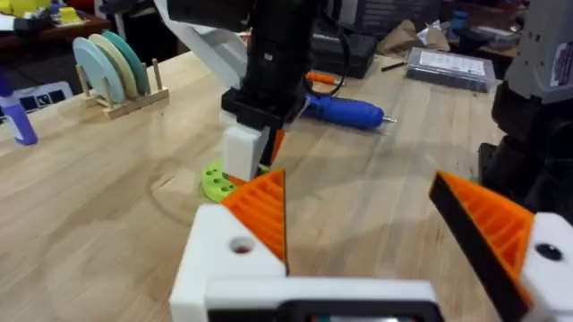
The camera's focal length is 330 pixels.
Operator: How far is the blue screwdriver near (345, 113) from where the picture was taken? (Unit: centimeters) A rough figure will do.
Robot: Depth: 56 cm.
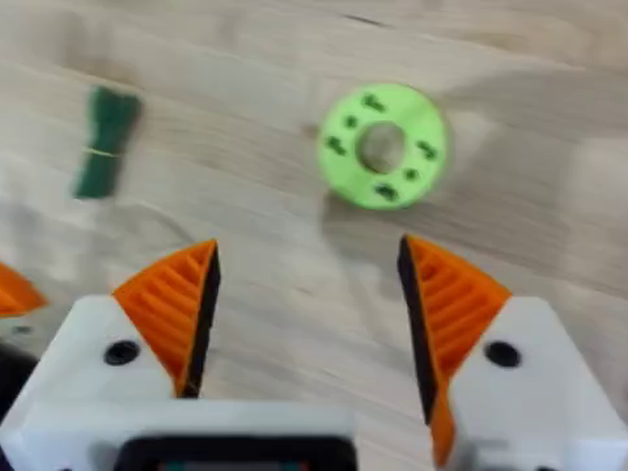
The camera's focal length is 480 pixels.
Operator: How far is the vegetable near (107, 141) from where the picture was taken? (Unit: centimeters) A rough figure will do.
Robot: Depth: 39 cm.
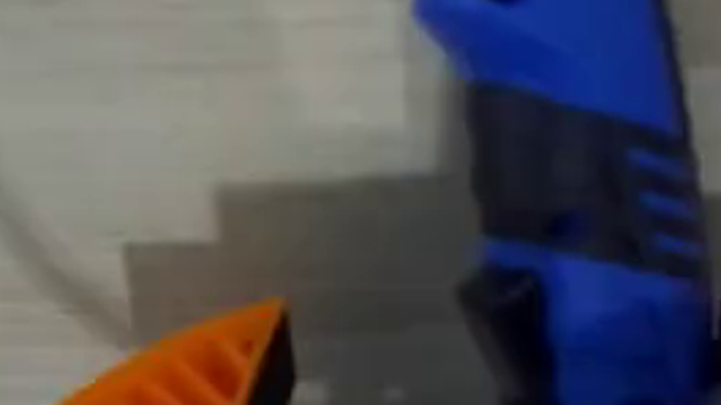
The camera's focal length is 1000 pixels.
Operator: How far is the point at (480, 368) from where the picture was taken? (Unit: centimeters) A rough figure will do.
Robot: Depth: 22 cm.
